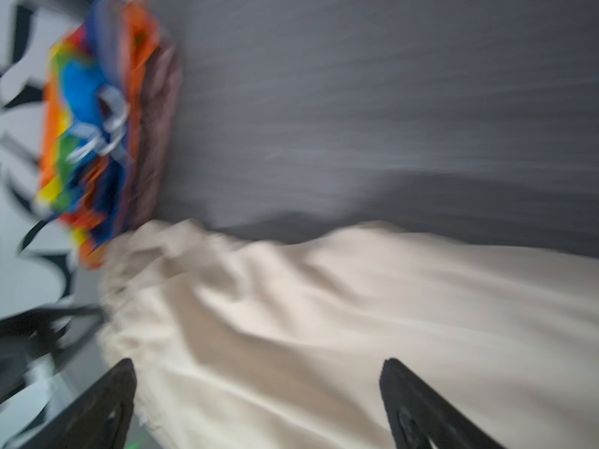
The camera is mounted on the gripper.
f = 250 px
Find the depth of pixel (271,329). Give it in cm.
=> 22.2
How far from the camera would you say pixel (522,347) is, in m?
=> 0.168
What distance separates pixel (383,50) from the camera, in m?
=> 0.210
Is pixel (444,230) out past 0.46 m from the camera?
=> no
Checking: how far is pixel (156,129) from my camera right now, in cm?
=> 32.6
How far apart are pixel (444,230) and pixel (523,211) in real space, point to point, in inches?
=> 1.6
